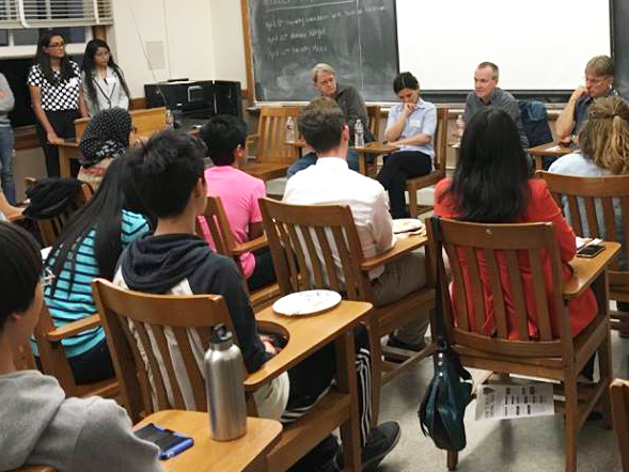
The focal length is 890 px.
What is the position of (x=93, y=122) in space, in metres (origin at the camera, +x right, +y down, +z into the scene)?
(-0.97, -0.50, 3.88)

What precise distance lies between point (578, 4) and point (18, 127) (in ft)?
14.7

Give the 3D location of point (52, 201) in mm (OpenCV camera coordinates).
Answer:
(-1121, -149, 3797)

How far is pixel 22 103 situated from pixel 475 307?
18.6ft

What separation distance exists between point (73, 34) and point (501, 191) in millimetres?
5908

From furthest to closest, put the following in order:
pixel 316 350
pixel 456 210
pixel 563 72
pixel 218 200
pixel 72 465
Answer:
pixel 563 72 → pixel 218 200 → pixel 456 210 → pixel 316 350 → pixel 72 465

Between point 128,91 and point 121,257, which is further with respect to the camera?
point 128,91

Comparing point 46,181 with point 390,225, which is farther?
point 46,181

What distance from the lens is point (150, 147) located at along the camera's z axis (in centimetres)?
226

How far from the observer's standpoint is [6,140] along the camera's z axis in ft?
22.1

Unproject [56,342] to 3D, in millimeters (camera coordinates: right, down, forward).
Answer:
(-726, 298, 2489)

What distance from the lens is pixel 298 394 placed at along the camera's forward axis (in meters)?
2.35

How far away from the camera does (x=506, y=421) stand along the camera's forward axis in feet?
10.2

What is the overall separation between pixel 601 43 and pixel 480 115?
4032 millimetres

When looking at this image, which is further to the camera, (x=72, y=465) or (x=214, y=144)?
(x=214, y=144)

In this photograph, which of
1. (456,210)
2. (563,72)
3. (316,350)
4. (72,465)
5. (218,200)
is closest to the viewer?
(72,465)

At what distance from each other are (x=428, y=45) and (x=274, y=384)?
18.0 feet

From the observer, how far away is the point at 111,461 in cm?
130

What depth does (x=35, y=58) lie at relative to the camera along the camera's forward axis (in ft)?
22.9

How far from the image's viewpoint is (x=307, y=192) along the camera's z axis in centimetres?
329

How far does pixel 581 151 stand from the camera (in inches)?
136

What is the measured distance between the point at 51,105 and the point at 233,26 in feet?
7.34

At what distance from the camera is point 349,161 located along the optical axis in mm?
6186
